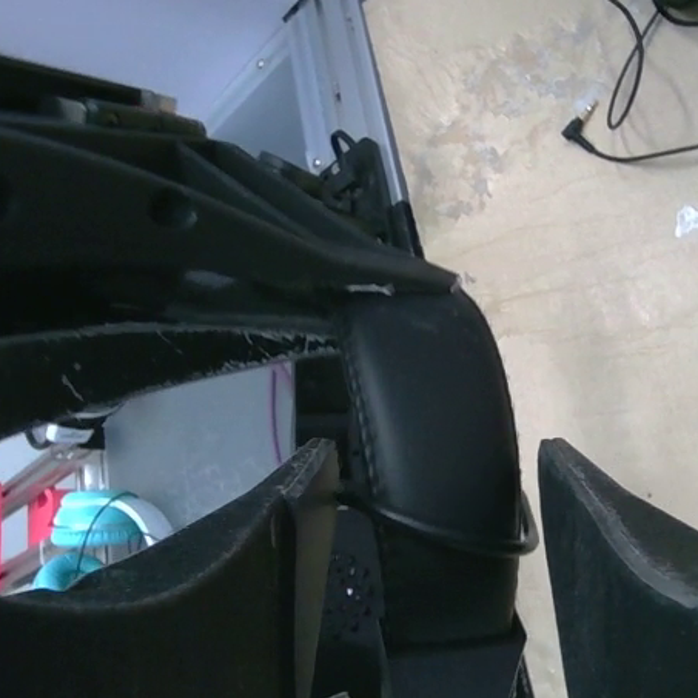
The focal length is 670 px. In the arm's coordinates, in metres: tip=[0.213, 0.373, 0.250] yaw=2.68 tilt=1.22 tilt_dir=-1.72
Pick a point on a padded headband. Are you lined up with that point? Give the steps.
Padded headband: pixel (427, 385)
Going straight down, the gripper lands at: (438, 448)
Gap right in the picture: about 0.003 m
Gap up in the picture: about 0.013 m
Picture right, in the arm's axes = (cos(yaw), sin(yaw)) = (cos(2.68), sin(2.68)) = (-0.895, 0.445)
Picture up, in the arm's axes = (-sin(yaw), cos(yaw)) = (-0.445, -0.895)
Move = gap right * picture right + gap up * picture up = 0.003 * (-0.895, 0.445) + 0.013 * (-0.445, -0.895) = (-0.008, -0.010) m
Target = tip + move = (0.213, 0.373) + (-0.008, -0.010) = (0.205, 0.363) m
Length of the move = sqrt((-0.008)^2 + (-0.010)^2) = 0.013 m
Lined up (within 0.02 m)? 0.013 < 0.02, so yes
